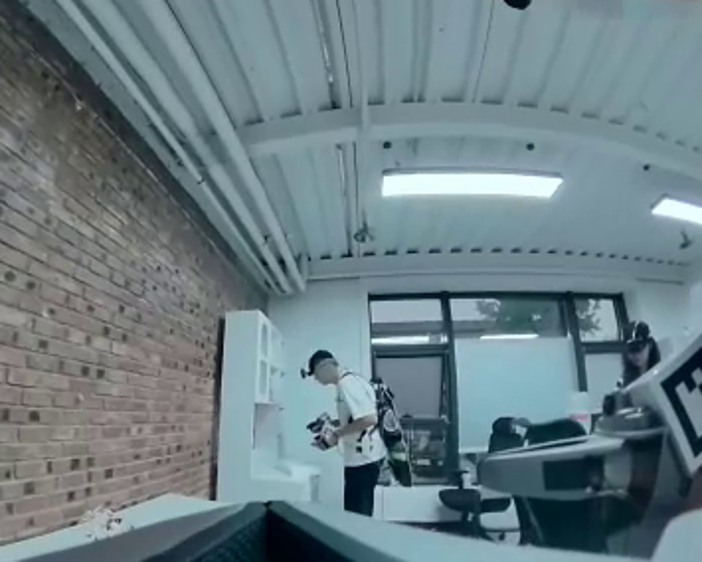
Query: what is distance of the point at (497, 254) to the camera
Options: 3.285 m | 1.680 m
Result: 3.285 m
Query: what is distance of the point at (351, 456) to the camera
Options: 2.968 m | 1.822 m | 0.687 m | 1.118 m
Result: 1.822 m
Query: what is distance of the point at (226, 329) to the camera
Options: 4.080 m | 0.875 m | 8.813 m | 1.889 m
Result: 1.889 m
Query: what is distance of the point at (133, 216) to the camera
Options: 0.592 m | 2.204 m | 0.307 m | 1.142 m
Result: 1.142 m
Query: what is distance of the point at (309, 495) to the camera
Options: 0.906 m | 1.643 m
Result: 1.643 m
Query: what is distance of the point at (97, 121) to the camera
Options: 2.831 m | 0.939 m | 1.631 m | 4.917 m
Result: 0.939 m
